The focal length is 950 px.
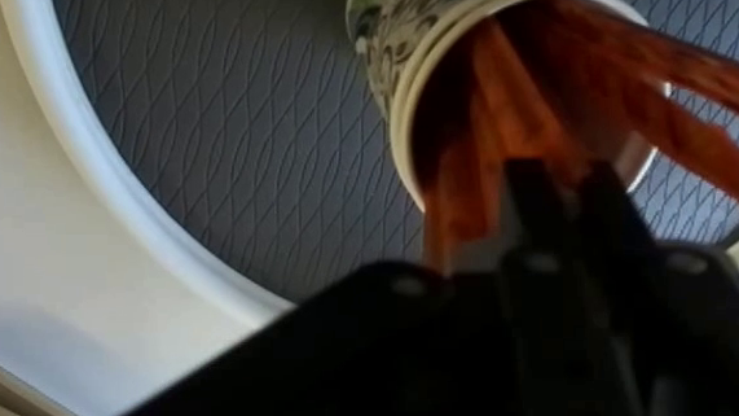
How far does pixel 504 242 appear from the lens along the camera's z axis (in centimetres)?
14.7

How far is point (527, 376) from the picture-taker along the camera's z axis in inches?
3.84

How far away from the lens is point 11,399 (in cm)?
43.1

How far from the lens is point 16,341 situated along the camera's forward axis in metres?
0.434

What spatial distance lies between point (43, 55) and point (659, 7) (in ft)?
0.867

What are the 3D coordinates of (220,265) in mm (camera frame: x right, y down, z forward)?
(-64, 24, 414)

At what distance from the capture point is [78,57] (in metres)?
0.362

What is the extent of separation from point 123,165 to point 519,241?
27.3 centimetres

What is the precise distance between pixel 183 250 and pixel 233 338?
7.9 centimetres

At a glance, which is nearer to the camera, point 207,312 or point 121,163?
point 121,163

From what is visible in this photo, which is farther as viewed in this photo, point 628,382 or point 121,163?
point 121,163

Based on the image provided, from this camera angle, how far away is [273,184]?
0.408 m

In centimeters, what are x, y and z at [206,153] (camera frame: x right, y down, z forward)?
(-6.8, -2.3, 39.4)

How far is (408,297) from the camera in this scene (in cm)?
11.8

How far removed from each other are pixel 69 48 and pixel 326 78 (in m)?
0.102

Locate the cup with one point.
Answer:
(410, 12)

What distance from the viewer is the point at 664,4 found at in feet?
1.382

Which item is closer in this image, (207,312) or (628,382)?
(628,382)
